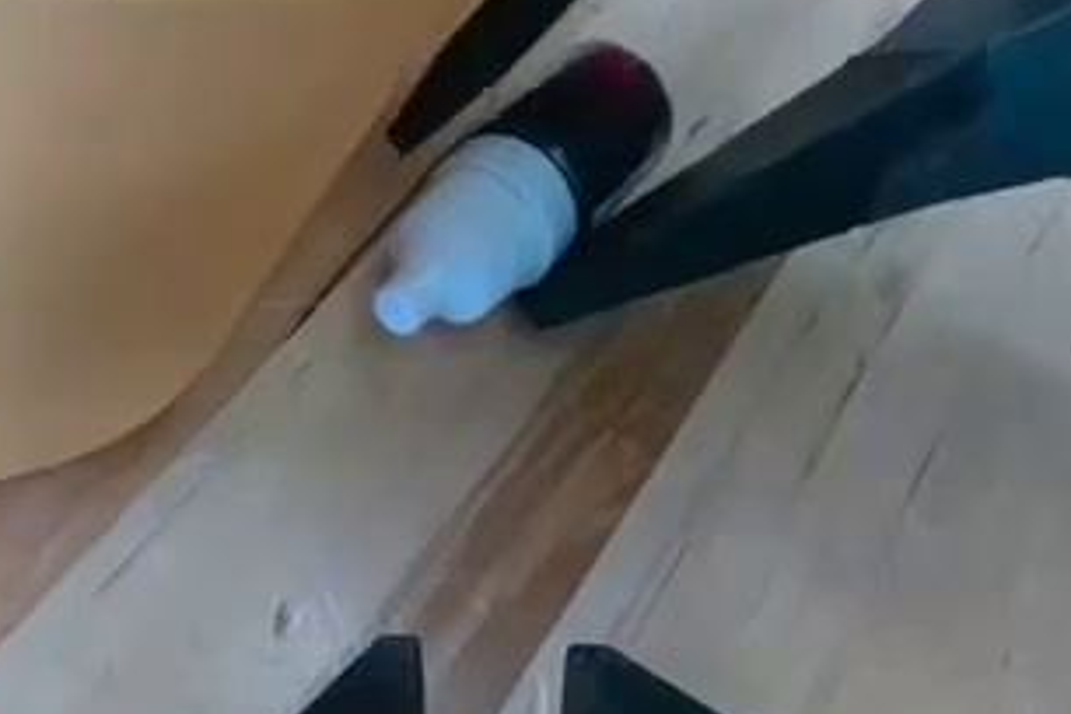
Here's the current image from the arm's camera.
- the white cap near 488,225 width across (metres): 0.016
- the white cap near 488,225 maximum length (metres): 0.027
